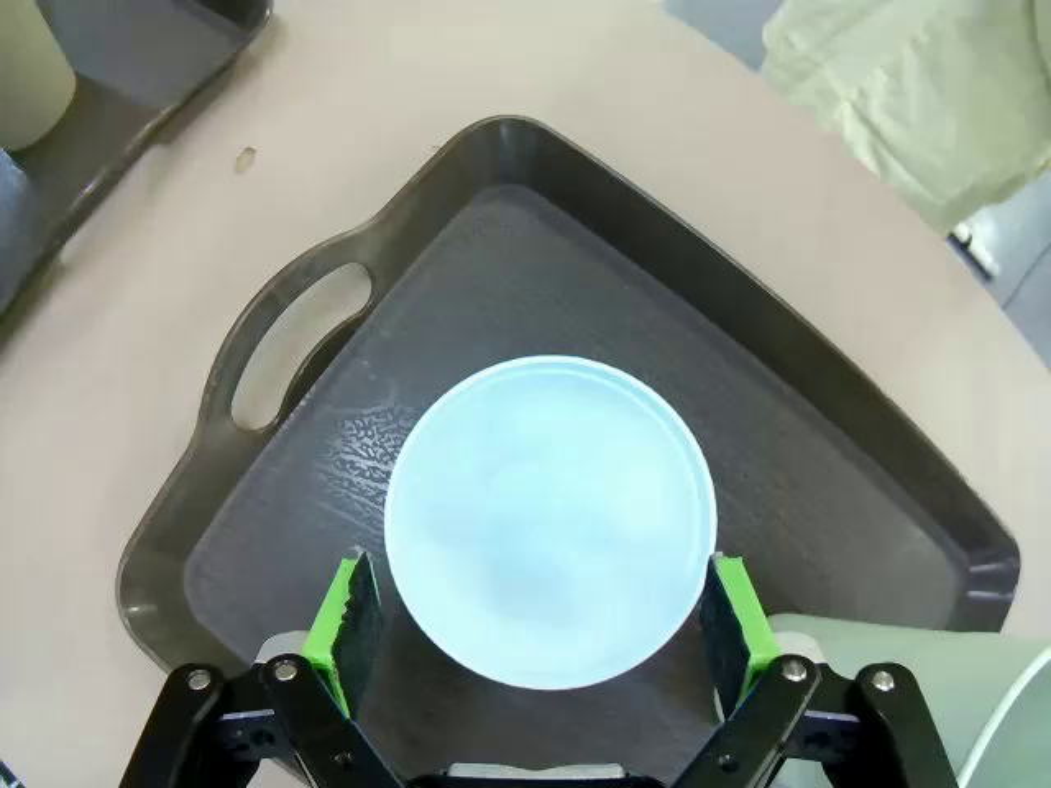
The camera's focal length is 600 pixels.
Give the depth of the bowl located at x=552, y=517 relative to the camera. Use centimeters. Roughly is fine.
19 cm
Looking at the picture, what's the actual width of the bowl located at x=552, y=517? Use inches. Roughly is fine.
4 in
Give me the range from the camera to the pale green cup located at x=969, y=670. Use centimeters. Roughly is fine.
12 cm
